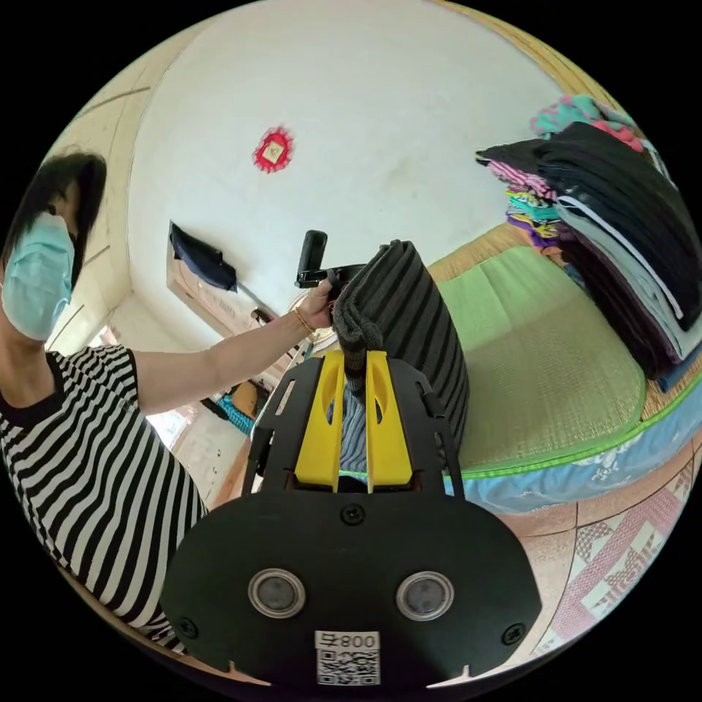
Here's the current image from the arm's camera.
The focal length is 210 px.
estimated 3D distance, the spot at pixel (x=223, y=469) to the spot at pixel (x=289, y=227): 3.24 meters.
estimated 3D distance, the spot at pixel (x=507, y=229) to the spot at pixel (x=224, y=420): 3.64 meters.
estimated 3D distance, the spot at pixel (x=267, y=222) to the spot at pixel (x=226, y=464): 3.18 meters.
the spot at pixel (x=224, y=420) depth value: 2.66 meters.
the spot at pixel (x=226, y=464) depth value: 2.52 meters.
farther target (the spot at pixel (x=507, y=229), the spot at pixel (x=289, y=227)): The spot at pixel (x=289, y=227).
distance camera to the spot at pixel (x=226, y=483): 2.41 meters.
